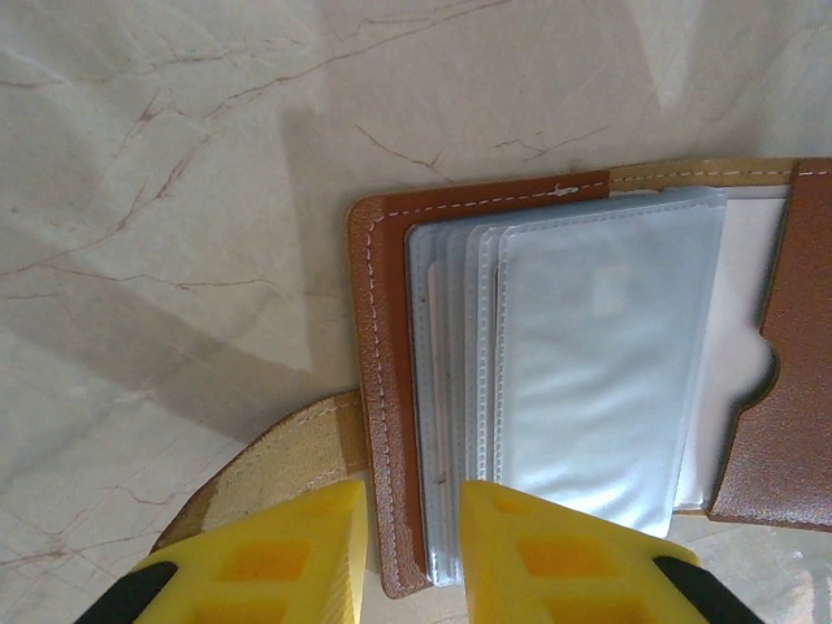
Would a rule saying the gripper must be to the right of the grey-blue sleeves at pixel (x=598, y=364), in the camera's view, be satisfied?
Answer: No
Working left-to-right across the frame, which of the pale card at pixel (x=748, y=286) and the grey-blue sleeves at pixel (x=598, y=364) gets handled last, the pale card at pixel (x=748, y=286) or the grey-blue sleeves at pixel (x=598, y=364)?
Answer: The pale card
